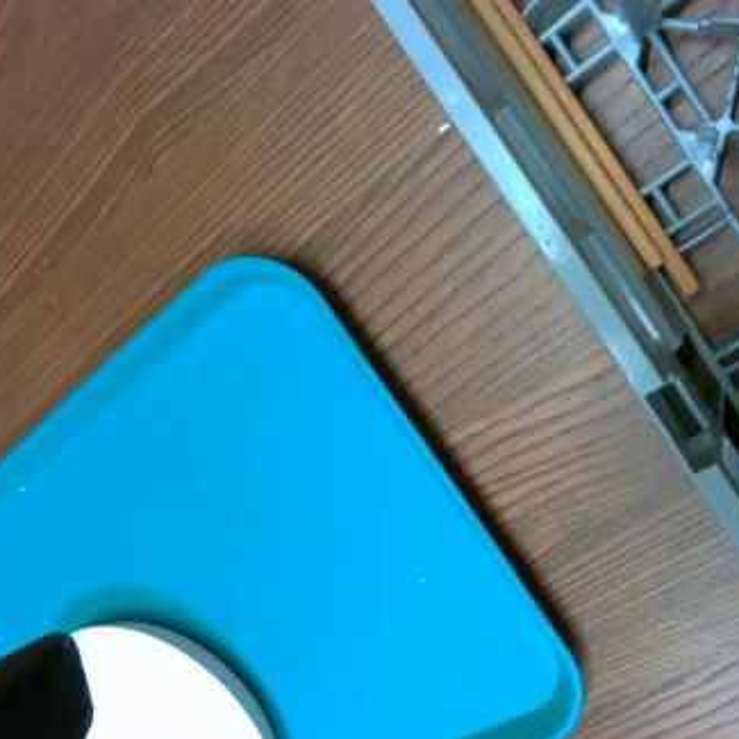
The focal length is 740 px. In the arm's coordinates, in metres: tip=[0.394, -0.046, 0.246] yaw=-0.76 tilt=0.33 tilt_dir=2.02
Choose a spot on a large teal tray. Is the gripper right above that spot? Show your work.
Large teal tray: at (223, 503)
Going straight down, the gripper lands at: (619, 317)
Offset right in the image ≈ -0.214 m
Offset up in the image ≈ -0.123 m
Image right, in the arm's axes = (cos(yaw), sin(yaw)) = (cos(-0.76), sin(-0.76)) = (0.725, -0.689)
Image up, in the arm's axes = (-sin(yaw), cos(yaw)) = (0.689, 0.725)
Move = offset right * image right + offset up * image up = -0.214 * (0.725, -0.689) + (-0.123) * (0.689, 0.725) = (-0.240, 0.058) m
Goal = tip + move = (0.394, -0.046) + (-0.240, 0.058) = (0.154, 0.012) m
Distance to move = sqrt((-0.240)^2 + 0.058^2) = 0.247 m
Lined up (within 0.02 m)? 0.247 >= 0.02, so no
